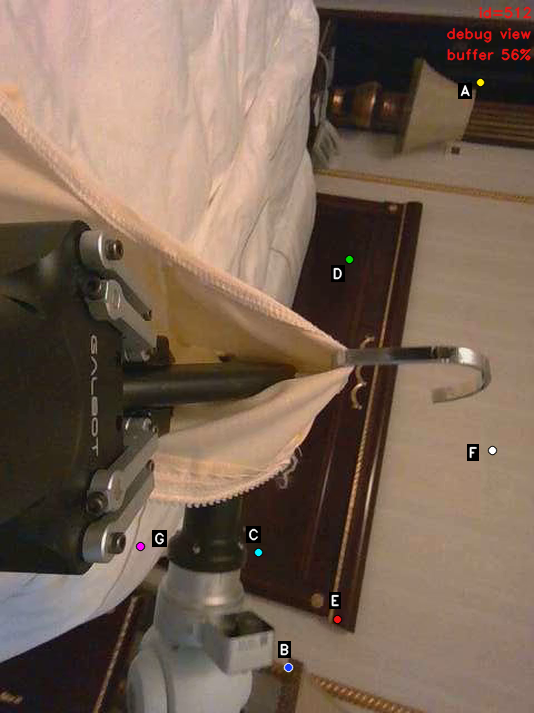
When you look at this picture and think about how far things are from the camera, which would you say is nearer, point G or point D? point G
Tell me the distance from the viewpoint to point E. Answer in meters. 1.55 meters
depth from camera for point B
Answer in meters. 1.46 meters
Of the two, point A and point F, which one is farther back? point A
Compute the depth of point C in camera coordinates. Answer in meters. 1.68 meters
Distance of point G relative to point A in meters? 3.45 meters
